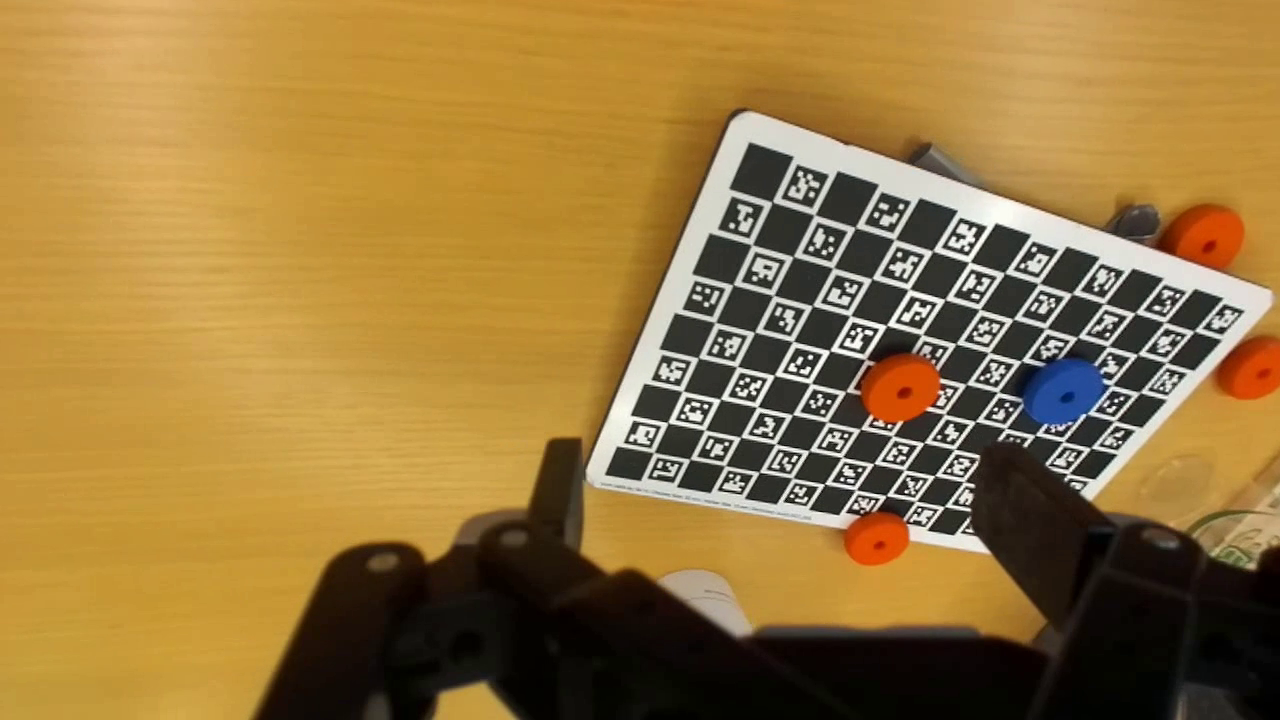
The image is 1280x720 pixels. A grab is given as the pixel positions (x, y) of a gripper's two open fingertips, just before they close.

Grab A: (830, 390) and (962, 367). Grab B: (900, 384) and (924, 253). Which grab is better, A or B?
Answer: A

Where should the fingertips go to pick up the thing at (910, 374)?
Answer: [[844, 414], [950, 349]]

